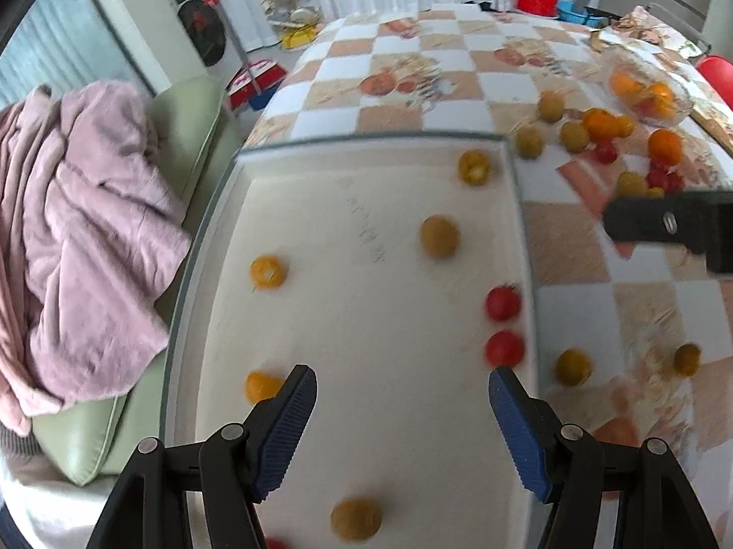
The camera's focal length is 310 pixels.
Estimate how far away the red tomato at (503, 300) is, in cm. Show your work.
Physical size ≈ 2.0 cm
Endpoints: (503, 285), (503, 321)
Apparent size = 321 − 285 = 36 px
Distance from the camera = focal length × physical size / apparent size = 310 × 2.0 / 36 = 17.2 cm
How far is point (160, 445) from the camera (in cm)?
6.1
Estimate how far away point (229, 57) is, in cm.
133.5
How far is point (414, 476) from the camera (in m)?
0.147
